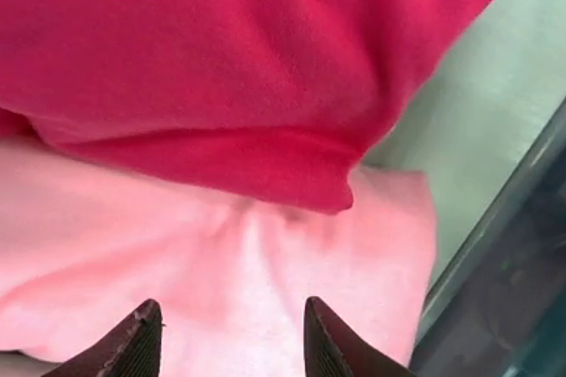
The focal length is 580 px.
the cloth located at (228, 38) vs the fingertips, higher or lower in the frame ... higher
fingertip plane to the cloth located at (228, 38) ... 1.5 in
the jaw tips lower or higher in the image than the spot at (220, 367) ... higher
